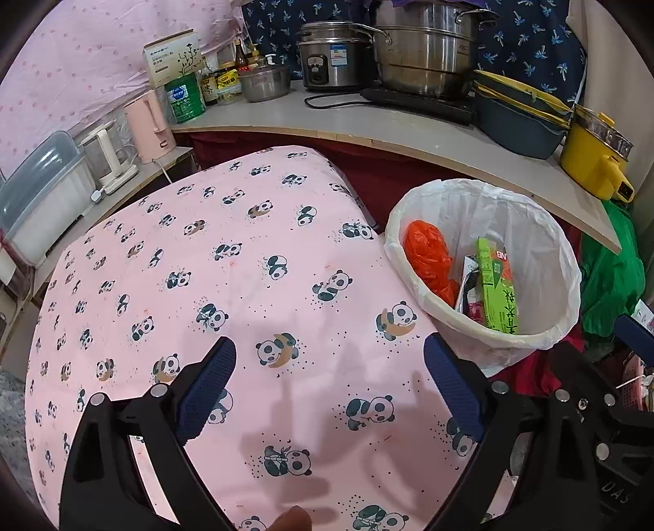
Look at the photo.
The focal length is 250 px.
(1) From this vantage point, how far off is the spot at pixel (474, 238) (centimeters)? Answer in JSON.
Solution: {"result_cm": 35.4}
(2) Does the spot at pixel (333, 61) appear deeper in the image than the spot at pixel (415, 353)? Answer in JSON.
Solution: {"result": true}
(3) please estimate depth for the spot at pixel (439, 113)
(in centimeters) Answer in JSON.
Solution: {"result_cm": 45.2}
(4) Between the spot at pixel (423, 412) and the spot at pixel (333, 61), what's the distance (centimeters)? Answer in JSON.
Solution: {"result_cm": 83.3}
